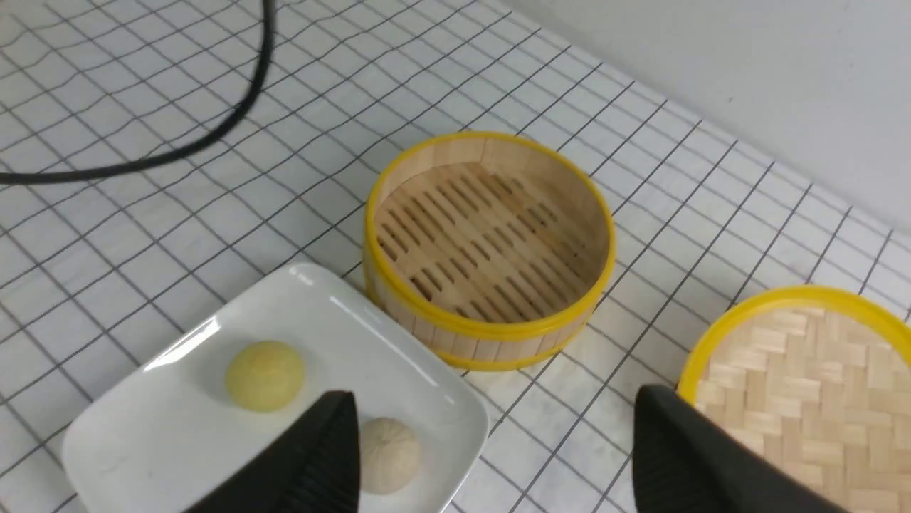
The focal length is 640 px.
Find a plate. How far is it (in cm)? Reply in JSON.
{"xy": [162, 439], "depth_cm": 47.6}
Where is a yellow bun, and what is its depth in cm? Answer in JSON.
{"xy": [264, 376], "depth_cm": 47.5}
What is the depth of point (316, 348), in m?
0.534
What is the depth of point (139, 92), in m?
0.696
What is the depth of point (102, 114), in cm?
67.0
